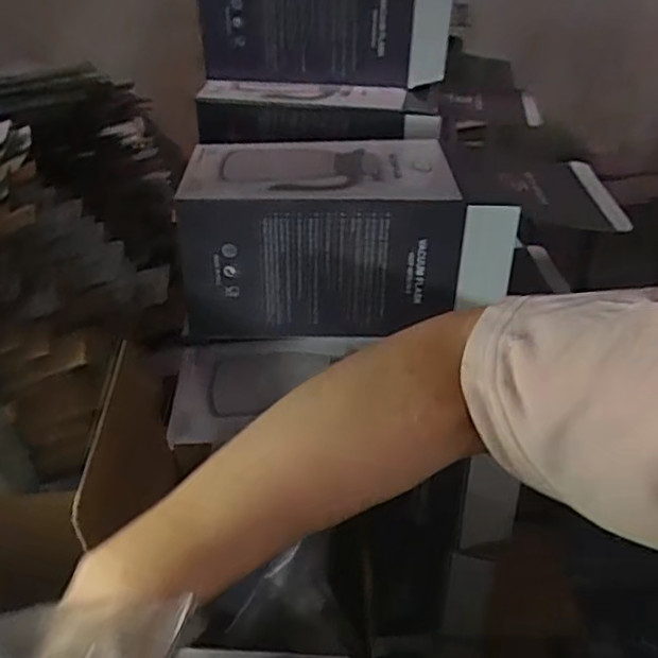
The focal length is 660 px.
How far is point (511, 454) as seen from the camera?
1.083 ft

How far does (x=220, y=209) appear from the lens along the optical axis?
0.599m

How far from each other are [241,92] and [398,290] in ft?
1.286

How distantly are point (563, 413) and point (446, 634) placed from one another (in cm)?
51.3

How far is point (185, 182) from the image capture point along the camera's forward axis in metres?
0.616

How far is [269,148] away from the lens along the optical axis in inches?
27.37

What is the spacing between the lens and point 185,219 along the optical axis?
1.986 ft

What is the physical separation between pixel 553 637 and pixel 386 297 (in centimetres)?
42.9

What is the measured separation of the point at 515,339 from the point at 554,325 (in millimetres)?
19

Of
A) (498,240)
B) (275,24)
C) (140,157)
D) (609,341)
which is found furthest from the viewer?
(140,157)

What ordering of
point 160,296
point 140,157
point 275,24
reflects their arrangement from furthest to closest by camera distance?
point 140,157, point 275,24, point 160,296

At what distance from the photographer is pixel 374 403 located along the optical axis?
31.6cm

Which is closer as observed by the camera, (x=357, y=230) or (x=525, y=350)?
(x=525, y=350)

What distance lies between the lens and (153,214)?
3.103 feet

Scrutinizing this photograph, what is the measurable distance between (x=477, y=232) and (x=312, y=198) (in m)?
0.153

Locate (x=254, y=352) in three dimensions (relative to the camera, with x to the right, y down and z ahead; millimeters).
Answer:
(-74, 24, 661)

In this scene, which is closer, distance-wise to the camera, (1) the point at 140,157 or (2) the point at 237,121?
(2) the point at 237,121

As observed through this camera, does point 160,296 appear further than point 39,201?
Yes

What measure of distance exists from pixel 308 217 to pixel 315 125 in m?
0.326

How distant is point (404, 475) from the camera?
13.13 inches

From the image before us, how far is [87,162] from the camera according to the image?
0.811 meters

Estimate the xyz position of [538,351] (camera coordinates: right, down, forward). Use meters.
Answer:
(0.095, 0.010, 0.302)

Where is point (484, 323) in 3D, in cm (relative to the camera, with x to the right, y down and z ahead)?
(7.7, -0.3, 33.0)
